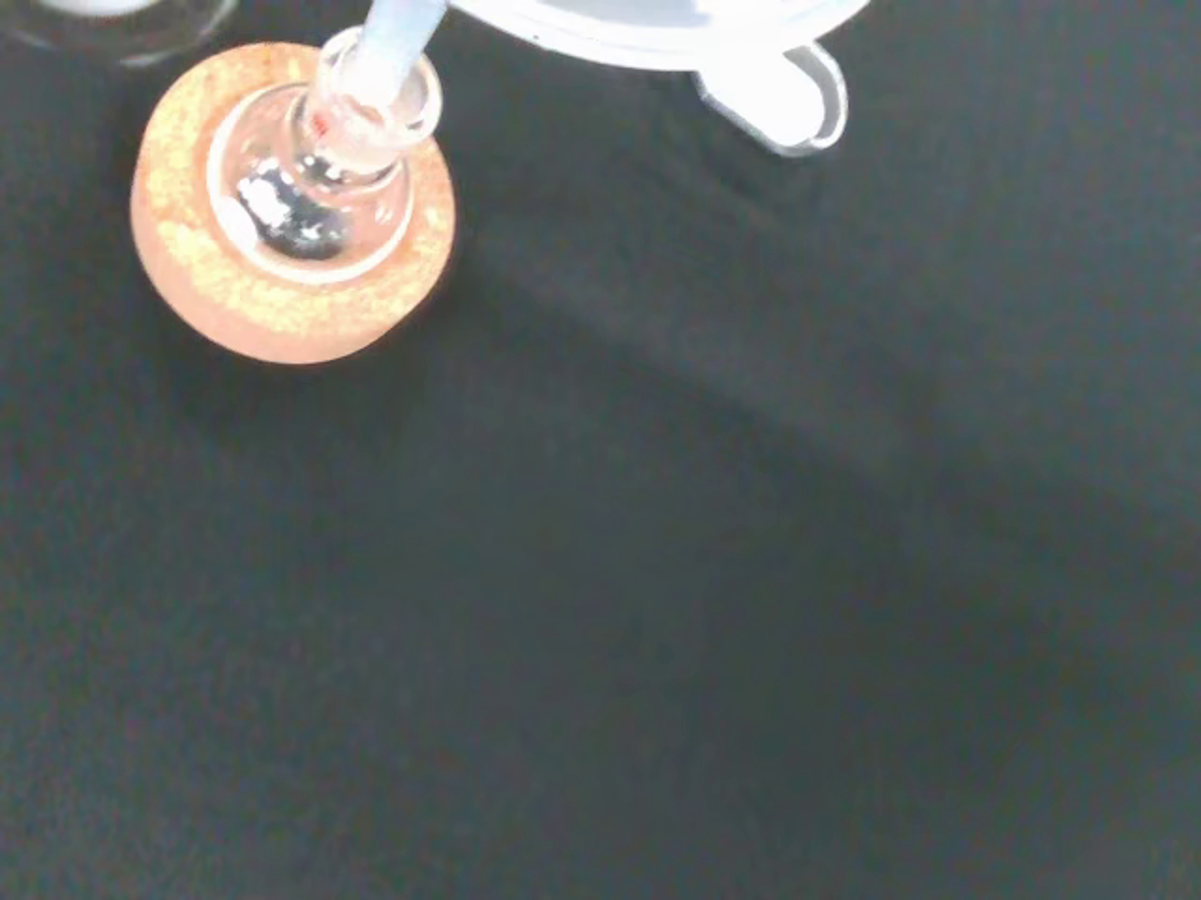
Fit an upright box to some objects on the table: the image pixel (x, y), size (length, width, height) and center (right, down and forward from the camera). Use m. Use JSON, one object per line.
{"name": "clear glass container", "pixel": [310, 182], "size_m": [0.048, 0.036, 0.090], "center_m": [-0.069, -0.064, 0.276]}

